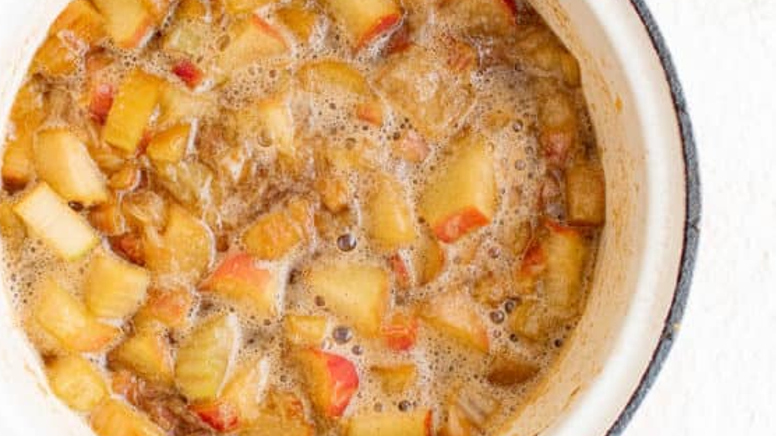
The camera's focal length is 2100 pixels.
Input: How wide must the gripper open to fit around the diced rhubarb piece seen at (x=461, y=190)? Round it.
Output: About 2 centimetres
Input: What is the real-world size of the diced rhubarb piece seen at (x=461, y=190) at its longest? Round it.
Output: About 3 centimetres
Input: Can you tell how far the diced rhubarb piece seen at (x=461, y=190) is from the camera? Round it.
Output: About 52 centimetres
